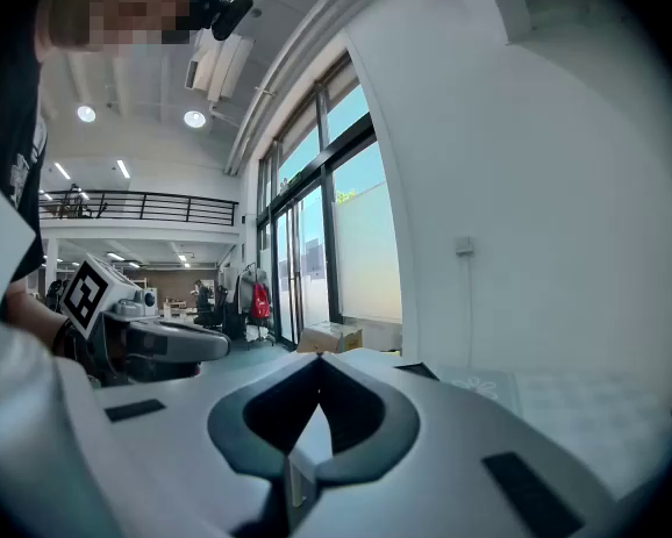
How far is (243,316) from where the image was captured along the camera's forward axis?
9.728 feet

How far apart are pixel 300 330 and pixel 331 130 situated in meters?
2.92

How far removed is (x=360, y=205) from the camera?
1719 millimetres

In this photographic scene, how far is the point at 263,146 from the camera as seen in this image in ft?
11.93

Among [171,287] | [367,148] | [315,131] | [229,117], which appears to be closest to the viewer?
[367,148]

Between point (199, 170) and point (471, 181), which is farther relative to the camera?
point (199, 170)

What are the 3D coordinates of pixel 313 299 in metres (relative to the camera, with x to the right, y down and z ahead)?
(-0.300, 0.403, 2.299)

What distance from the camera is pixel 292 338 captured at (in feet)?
8.84

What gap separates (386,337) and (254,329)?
88.94 inches

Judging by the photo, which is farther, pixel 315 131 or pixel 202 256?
pixel 202 256

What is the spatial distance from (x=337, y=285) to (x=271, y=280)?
68.15 inches

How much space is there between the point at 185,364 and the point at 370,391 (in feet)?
0.53

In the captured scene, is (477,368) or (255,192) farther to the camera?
(255,192)

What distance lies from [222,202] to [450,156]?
5.36 metres

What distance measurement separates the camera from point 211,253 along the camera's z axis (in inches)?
166.07

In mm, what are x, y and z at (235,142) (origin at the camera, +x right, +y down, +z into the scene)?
(-2520, -3253, 3487)

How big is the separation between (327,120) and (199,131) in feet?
14.24

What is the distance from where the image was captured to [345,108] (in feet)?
6.05

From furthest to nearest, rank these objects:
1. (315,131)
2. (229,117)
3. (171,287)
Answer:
(171,287)
(229,117)
(315,131)

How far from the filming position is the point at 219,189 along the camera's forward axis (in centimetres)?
419.7

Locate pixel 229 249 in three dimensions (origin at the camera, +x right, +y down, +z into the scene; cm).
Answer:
(-309.3, -58.0, 459.0)

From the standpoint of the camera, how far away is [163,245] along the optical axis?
3.38 m

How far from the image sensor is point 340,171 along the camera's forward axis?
77.44 inches
